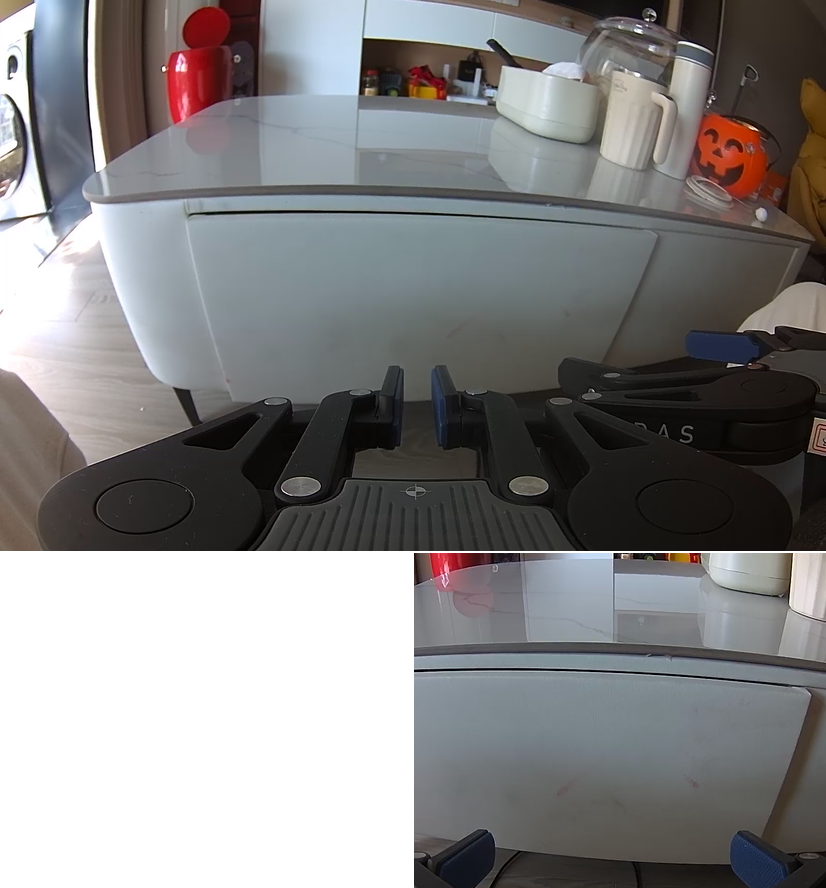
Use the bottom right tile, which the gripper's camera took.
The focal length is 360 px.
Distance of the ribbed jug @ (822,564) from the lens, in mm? 365 millimetres
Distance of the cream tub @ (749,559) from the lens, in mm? 470 millimetres
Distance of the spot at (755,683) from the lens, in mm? 299 millimetres
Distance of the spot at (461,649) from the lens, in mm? 320 millimetres
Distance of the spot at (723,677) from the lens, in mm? 304 millimetres
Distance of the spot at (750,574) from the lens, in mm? 480 millimetres
